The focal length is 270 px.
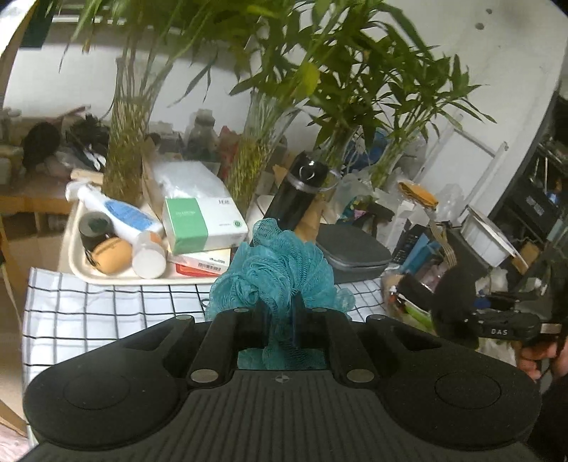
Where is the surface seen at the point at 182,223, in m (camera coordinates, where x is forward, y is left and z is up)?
(0.395, 0.157, 0.020)

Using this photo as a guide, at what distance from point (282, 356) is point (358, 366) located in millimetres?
68

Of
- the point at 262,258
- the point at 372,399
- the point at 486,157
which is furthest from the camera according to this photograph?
the point at 486,157

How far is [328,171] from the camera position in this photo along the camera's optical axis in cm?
42.4

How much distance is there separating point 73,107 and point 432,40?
5.228 feet

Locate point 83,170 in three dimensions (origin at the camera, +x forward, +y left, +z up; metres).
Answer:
(0.493, 0.484, 0.162)

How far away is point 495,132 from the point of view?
3.061 feet

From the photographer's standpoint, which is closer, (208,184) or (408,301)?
(208,184)

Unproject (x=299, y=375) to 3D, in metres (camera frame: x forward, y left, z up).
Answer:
(0.061, -0.005, -0.036)

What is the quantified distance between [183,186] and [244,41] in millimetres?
296

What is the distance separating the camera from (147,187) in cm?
41.0

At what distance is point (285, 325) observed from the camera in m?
0.128

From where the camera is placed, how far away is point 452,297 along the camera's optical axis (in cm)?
30.9

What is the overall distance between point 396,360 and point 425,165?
4.934 ft

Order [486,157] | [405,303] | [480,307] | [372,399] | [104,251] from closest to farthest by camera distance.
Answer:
[372,399] → [480,307] → [104,251] → [405,303] → [486,157]

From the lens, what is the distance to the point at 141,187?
45.3cm

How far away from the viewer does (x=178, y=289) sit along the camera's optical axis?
0.396m

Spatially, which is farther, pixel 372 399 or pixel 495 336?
pixel 495 336

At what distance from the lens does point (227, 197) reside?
500mm

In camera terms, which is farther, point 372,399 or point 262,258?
point 262,258

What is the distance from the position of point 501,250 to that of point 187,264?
91.5 centimetres

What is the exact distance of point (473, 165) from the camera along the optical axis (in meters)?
1.053

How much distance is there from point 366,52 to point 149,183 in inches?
21.71
